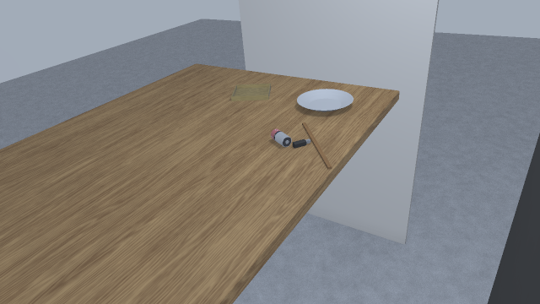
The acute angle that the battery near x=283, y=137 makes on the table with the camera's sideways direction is 59°.
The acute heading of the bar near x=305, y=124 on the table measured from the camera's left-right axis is 80°.
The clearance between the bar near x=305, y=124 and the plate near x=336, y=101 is 51mm.
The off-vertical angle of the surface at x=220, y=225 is 90°.
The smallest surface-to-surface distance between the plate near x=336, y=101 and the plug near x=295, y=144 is 139mm.
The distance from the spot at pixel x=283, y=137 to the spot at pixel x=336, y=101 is 281mm.
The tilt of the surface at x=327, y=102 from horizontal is 1°.
